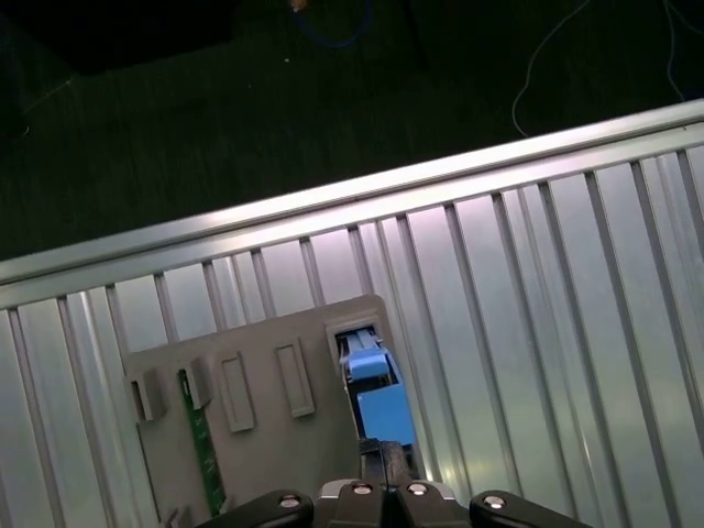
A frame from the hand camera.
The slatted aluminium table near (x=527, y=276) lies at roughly 35.0 cm from the camera.
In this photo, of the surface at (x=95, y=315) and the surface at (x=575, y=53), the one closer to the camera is the surface at (x=95, y=315).
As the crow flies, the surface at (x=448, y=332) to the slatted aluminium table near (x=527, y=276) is 7.9 cm.
